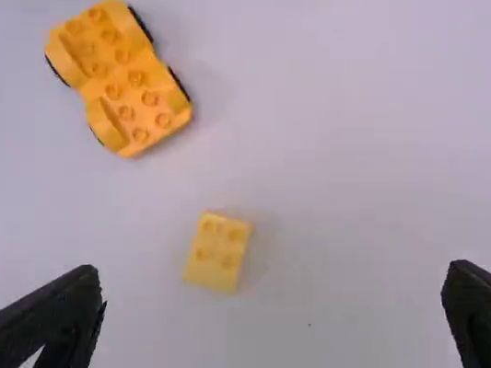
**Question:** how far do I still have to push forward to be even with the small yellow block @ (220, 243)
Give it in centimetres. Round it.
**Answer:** It's 10 centimetres.

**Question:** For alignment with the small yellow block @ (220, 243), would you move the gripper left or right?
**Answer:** Left, as far as I can tell.

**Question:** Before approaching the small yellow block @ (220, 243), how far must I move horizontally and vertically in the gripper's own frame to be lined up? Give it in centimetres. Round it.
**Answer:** Move the gripper 3 centimetres left and 7 centimetres down.

